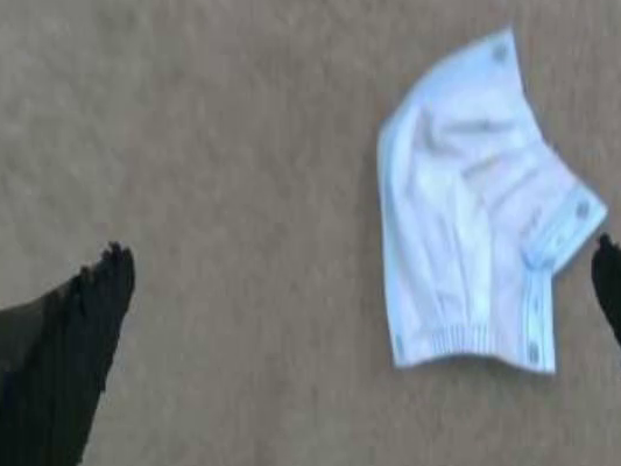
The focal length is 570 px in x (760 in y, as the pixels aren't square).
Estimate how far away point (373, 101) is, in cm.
30.0
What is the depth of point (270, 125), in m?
0.295
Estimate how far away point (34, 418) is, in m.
0.085
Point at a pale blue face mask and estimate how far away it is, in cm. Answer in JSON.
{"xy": [485, 212], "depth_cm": 28.1}
